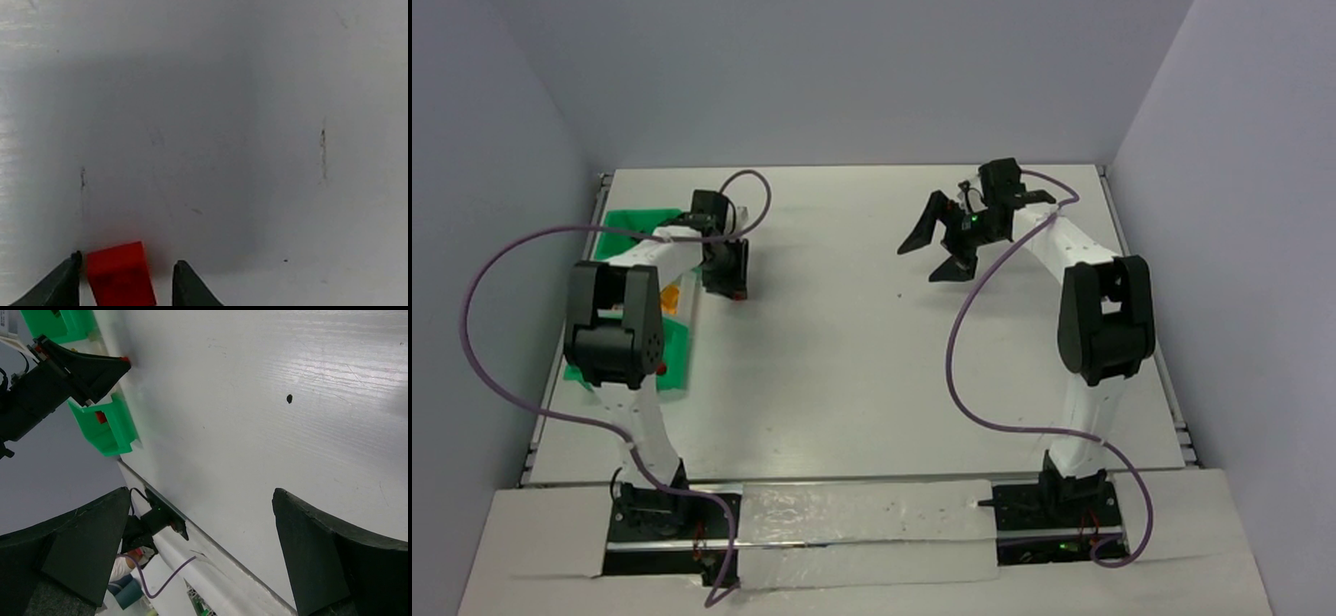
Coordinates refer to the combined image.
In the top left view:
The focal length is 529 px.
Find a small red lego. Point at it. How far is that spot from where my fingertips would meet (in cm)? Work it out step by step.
Where the fingertips would meet: pixel (123, 266), depth ≈ 14.9 cm
Small red lego: pixel (120, 278), depth ≈ 14.6 cm
Forward = object depth − fingertip depth = 14.6 − 14.9 = -0.3 cm
Right of the fingertips ≈ -0.1 cm
Down from the fingertips ≈ 0.3 cm
Total distance = √(forward² + right² + down²) = √((-0.3)² + (-0.1)² + 0.3²) = 0.4 cm
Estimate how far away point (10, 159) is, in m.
0.135
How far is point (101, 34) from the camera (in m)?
0.122
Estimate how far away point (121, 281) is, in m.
0.146
